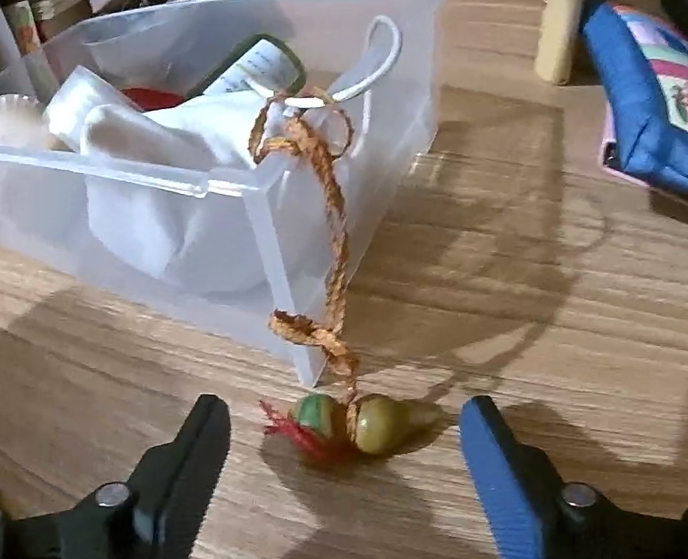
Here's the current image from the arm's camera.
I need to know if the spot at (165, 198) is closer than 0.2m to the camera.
Yes.
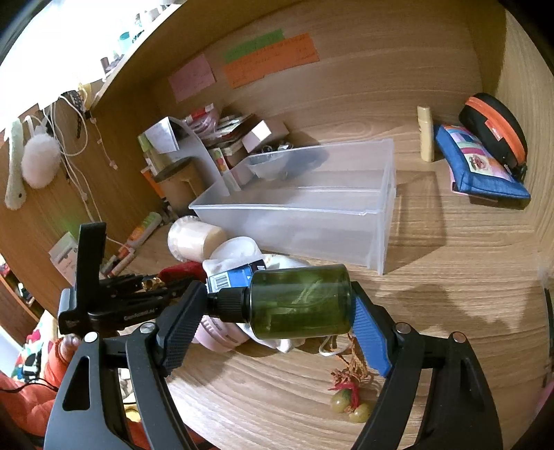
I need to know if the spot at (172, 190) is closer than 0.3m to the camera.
No.
